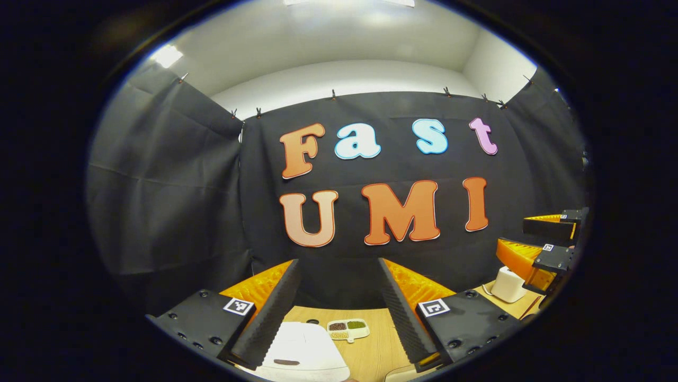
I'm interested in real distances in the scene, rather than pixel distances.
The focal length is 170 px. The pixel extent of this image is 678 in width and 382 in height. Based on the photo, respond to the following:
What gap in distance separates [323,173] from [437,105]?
835mm

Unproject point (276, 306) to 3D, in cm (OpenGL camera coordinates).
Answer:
(-4.1, -8.6, -8.4)

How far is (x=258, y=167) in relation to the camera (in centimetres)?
103.4

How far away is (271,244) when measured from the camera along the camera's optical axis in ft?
3.229

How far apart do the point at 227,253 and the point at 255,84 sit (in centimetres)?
173.5

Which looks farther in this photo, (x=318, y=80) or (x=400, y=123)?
(x=318, y=80)

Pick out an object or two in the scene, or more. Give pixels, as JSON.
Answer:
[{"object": "rice cooker", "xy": [302, 350]}]

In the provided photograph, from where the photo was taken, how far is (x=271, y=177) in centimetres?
98.0

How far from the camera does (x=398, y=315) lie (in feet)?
0.243

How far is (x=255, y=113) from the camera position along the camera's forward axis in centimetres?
117.7

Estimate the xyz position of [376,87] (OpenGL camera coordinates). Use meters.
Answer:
(0.316, 0.984, -1.115)

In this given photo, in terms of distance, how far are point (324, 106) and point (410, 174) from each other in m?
0.712

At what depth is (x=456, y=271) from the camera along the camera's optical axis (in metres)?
0.589

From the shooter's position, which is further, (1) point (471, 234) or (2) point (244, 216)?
(2) point (244, 216)

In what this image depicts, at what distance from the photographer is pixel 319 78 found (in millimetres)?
1187

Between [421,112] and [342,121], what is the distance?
46.6 cm

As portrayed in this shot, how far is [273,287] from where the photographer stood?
0.099 m

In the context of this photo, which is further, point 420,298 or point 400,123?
point 400,123
